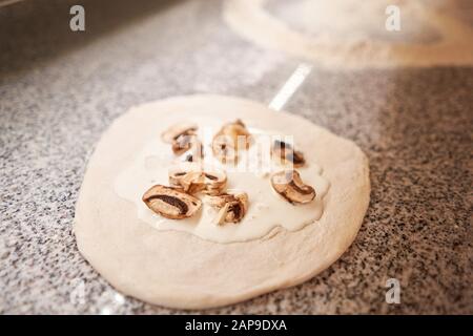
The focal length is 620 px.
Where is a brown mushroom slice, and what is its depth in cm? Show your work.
Position in the image: (171, 202)
Edge pixels: (143, 195), (200, 208)
Span in the image = √((200 - 143)² + (208 - 195)²) = 58 px
Real span ≈ 5.1 cm
Distance = focal length · real span / span in the image = 620 · 5.1 / 58 = 54.5 cm
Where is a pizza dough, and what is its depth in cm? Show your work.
Position in the image: (197, 255)
Edge pixels: (75, 226), (367, 203)
Span in the image = √((367 - 75)² + (226 - 203)²) = 293 px
Real span ≈ 25.2 cm
Distance = focal length · real span / span in the image = 620 · 25.2 / 293 = 53.3 cm
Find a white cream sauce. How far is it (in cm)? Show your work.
Position in the image: (237, 179)
Edge pixels: (117, 176), (321, 200)
Span in the image = √((321 - 117)² + (200 - 176)²) = 205 px
Real span ≈ 18.9 cm
Distance = focal length · real span / span in the image = 620 · 18.9 / 205 = 57.2 cm
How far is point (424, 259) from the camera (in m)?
0.530
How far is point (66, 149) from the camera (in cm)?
63.0
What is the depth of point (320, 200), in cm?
57.0
